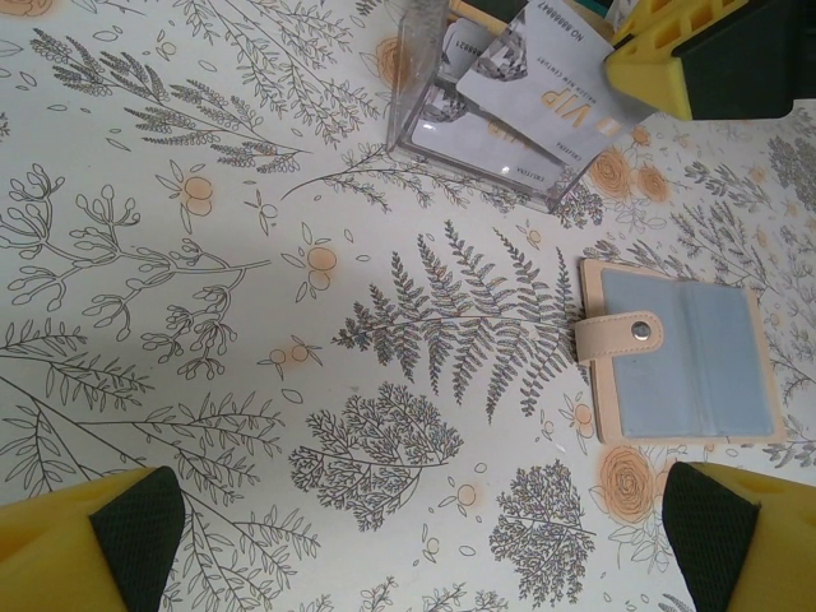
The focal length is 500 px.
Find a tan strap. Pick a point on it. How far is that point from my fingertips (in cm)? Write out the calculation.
Where the fingertips would meet: pixel (421, 488), depth ≈ 9.4 cm
Tan strap: pixel (613, 334), depth ≈ 25.3 cm
Ahead = object depth − fingertip depth = 25.3 − 9.4 = 15.9 cm
Right of the fingertips ≈ 10.1 cm
Down from the fingertips ≈ -2.0 cm
Straight-line distance = √(ahead² + right² + down²) = √(15.9² + 10.1² + (-2.0)²) = 18.9 cm
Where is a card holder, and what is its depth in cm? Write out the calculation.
Position in the image: (676, 349)
Edges: (680, 281), (680, 440)
Apparent size = 440 − 281 = 159 px
Actual size ≈ 9.8 cm
Depth = focal length × actual size / apparent size = 500 × 9.8 / 159 = 30.8 cm
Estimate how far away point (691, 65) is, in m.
0.178
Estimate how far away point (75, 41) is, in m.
0.199
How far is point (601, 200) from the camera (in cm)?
31.3
